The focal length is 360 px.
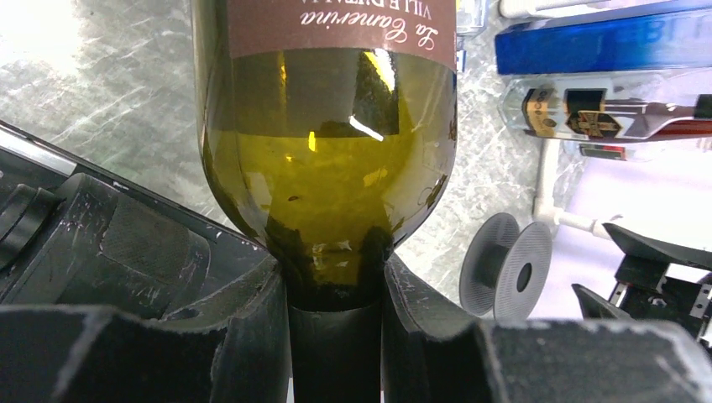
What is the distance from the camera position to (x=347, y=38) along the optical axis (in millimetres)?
80

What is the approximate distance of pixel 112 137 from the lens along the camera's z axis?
256mm

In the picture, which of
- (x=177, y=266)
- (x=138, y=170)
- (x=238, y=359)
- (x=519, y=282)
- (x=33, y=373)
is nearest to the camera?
(x=33, y=373)

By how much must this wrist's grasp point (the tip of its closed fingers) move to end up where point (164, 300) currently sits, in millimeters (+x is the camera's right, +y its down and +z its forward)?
(-81, 26, 15)

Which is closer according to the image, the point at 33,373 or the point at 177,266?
the point at 33,373

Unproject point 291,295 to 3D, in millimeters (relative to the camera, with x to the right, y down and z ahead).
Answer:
(-18, 27, 106)

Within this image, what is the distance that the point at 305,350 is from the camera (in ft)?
0.345

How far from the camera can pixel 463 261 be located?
602 mm

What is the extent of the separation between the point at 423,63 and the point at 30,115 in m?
0.260

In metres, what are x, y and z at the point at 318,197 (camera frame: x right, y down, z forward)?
(-0.009, -0.001, 0.087)

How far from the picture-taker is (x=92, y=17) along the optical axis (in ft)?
0.766

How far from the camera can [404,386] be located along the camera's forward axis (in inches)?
2.69

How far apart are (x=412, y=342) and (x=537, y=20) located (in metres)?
0.620

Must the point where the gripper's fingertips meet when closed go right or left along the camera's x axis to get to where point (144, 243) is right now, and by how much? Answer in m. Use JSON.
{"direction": "left", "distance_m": 0.088}

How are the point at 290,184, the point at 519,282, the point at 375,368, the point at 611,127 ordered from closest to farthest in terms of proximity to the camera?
the point at 290,184, the point at 375,368, the point at 611,127, the point at 519,282

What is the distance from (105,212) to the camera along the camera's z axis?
15.1 centimetres

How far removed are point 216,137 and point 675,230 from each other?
99.1cm

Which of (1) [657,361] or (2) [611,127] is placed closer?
(1) [657,361]

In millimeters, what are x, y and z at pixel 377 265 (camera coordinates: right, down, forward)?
(6, 17, 103)

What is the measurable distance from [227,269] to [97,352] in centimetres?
31.5

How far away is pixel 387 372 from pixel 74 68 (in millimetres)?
271

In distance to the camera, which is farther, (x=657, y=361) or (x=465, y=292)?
(x=465, y=292)

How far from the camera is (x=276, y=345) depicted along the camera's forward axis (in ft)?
0.316

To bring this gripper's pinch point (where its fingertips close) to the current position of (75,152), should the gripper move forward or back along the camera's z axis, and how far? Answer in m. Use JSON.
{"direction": "forward", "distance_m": 0.094}

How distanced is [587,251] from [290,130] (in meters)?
0.959

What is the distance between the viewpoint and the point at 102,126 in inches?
9.84

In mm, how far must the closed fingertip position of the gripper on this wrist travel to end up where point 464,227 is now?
470
